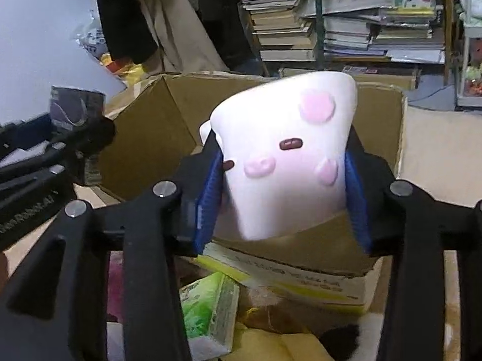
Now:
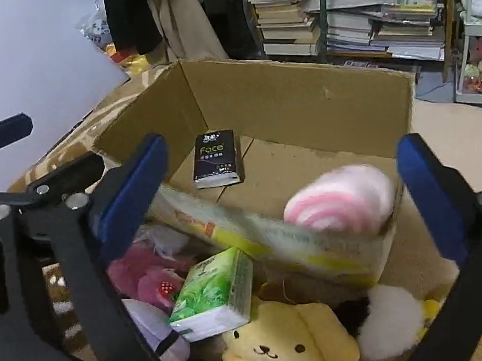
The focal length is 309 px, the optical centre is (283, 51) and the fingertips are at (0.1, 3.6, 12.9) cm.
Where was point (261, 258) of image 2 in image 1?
[247, 283]
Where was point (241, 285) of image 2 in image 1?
[224, 313]
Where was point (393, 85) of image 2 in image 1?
[387, 103]
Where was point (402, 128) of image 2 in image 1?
[395, 143]
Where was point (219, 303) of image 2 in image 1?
[198, 333]
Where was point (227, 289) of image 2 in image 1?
[208, 318]
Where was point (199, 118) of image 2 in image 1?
[187, 135]
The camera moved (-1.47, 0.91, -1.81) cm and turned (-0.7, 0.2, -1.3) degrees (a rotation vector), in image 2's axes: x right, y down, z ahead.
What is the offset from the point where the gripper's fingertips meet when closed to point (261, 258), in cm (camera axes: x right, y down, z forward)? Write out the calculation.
In image 1: (247, 283)
Lens distortion: too large to triangulate
Estimated depth ≈ 20.9 cm
Right of the camera ≈ -1.7 cm
Down from the camera ≈ 16.8 cm
From the fingertips = (right, down, depth) - fingertips = (-1.7, 16.8, 20.9) - (0.1, 3.6, 12.9) = (-1.8, 13.2, 8.0) cm
Would closing now pinch that exact spot? no
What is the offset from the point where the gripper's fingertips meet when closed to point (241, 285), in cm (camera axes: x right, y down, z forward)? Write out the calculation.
In image 1: (224, 313)
Lens distortion: too large to triangulate
Estimated depth ≈ 16.8 cm
Right of the camera ≈ -2.9 cm
Down from the camera ≈ 16.4 cm
From the fingertips = (right, down, depth) - fingertips = (-2.9, 16.4, 16.8) - (0.1, 3.6, 12.9) = (-3.0, 12.8, 3.9) cm
Would closing now pinch that exact spot? no
